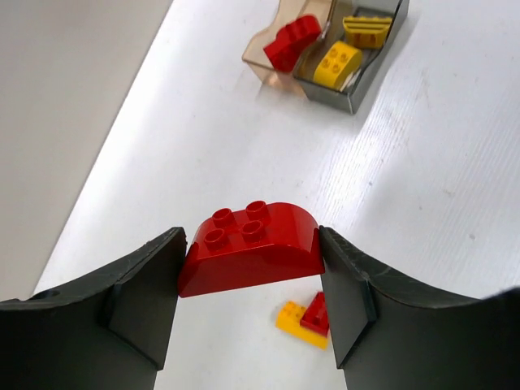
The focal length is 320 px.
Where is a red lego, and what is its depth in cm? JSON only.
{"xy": [261, 244], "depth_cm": 12.2}
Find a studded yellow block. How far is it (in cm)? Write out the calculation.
Location: (366, 32)
Edges: (345, 32), (387, 32)
Apparent size = 387 − 345 = 42 px
Physical size ≈ 5.1 cm
Distance = focal length × physical size ÷ apparent size = 320 × 5.1 ÷ 42 = 38.9 cm
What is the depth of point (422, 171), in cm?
37.8
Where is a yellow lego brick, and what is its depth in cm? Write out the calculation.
Location: (342, 60)
Edges: (324, 56), (348, 74)
Apparent size = √((348 − 324)² + (74 − 56)²) = 30 px
Physical size ≈ 3.9 cm
Distance = focal length × physical size ÷ apparent size = 320 × 3.9 ÷ 30 = 41.6 cm
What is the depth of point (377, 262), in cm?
9.9
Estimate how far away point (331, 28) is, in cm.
41.4
